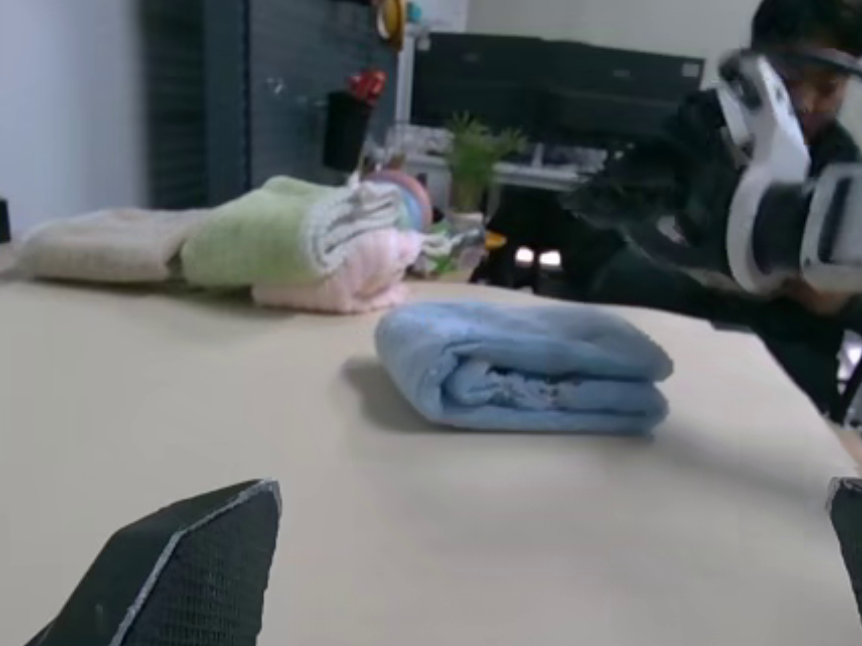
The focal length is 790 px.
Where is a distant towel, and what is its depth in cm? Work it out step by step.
Location: (528, 363)
Edges: (380, 362), (672, 373)
Span in pixels = √((672 - 380)² + (373 - 362)²) = 292 px
Actual span ≈ 16.8 cm
Depth = focal length · actual span / span in pixels = 790 · 16.8 / 292 = 45.5 cm
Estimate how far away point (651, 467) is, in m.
0.401
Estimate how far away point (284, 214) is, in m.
0.579
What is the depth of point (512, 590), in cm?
27.7
